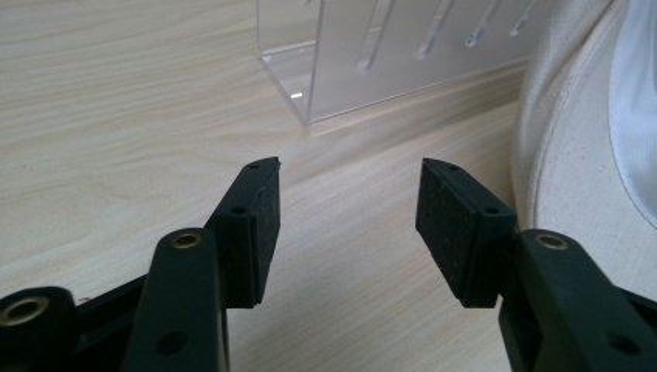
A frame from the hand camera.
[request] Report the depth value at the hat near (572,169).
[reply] Around 160 mm.
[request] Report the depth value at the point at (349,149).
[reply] Around 179 mm.
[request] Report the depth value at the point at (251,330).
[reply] Around 123 mm.
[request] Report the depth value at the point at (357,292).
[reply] Around 137 mm.
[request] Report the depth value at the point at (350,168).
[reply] Around 172 mm.
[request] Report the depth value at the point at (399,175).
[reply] Around 173 mm.
